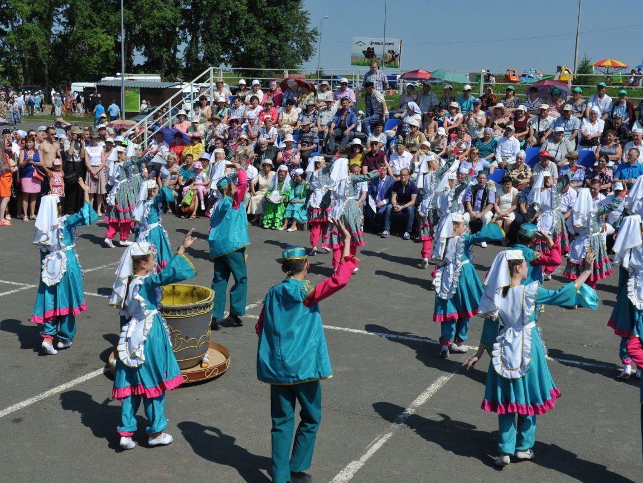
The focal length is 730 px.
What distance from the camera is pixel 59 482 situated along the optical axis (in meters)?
5.47

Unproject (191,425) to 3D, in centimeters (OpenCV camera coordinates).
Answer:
(-117, 165, 653)

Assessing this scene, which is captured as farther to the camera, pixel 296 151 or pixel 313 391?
pixel 296 151

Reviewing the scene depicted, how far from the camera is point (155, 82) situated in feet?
136

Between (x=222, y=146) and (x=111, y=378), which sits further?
(x=222, y=146)

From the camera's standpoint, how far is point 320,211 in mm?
13664

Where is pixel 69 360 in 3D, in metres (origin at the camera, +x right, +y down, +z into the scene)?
(-2.81, 1.33, 8.12)

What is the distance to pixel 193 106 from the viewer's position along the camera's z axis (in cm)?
2501

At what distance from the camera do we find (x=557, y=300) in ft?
18.5

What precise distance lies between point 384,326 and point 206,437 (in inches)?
150

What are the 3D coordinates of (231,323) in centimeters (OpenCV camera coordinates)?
(-118, 107, 951)

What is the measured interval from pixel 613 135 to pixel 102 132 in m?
11.6

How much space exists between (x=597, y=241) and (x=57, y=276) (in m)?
7.89

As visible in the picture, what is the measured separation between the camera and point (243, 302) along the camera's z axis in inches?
370

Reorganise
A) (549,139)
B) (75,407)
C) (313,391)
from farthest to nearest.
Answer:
(549,139), (75,407), (313,391)

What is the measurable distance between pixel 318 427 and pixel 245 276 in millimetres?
3621

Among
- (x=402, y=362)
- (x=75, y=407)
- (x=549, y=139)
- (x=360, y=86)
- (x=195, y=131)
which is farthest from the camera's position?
(x=360, y=86)

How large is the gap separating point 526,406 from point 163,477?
2.88m

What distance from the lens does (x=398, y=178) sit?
16230 mm

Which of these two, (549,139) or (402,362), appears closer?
(402,362)

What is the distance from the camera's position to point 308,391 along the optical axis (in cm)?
541

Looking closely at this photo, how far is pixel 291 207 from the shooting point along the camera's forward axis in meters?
16.3

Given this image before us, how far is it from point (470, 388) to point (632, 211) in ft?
15.3
